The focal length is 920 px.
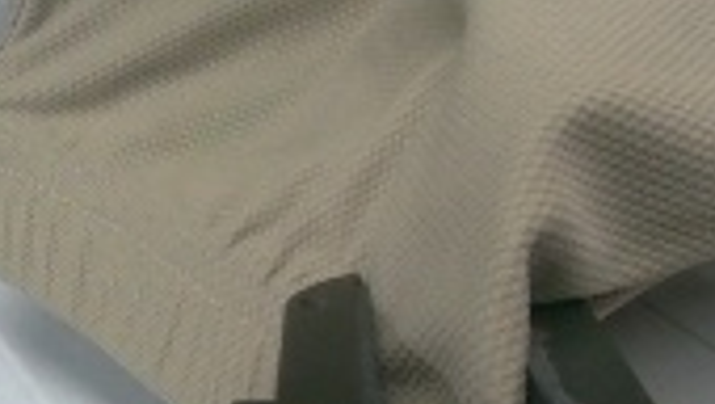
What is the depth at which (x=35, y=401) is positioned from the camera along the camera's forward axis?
18.7 cm

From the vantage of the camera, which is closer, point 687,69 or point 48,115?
point 687,69

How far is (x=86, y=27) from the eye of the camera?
6.62 inches

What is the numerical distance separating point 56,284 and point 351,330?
8.9 cm

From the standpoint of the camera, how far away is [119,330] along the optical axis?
14.5cm

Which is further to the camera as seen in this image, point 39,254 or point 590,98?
point 39,254

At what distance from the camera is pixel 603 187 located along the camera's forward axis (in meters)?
0.086

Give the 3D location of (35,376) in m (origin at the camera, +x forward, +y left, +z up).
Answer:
(0.191, 0.069, -0.037)

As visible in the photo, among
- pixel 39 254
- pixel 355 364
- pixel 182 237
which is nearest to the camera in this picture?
pixel 355 364

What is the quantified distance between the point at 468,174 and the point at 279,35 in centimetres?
7.4

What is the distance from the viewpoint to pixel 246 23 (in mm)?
158

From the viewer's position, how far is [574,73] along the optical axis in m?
0.088

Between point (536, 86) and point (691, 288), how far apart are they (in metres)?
0.079

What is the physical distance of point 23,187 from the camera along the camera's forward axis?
0.522 ft

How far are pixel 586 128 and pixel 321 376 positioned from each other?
33 millimetres

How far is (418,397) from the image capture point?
0.089 meters

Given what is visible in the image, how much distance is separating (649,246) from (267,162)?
70mm

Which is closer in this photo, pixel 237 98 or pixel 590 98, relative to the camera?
pixel 590 98

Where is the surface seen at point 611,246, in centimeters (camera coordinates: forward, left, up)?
(8.7, -2.4, -0.4)

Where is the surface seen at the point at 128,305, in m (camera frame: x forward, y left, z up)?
(0.143, 0.036, -0.016)

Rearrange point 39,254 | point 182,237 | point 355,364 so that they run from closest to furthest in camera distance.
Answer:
point 355,364 → point 182,237 → point 39,254

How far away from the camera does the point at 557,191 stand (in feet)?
0.279
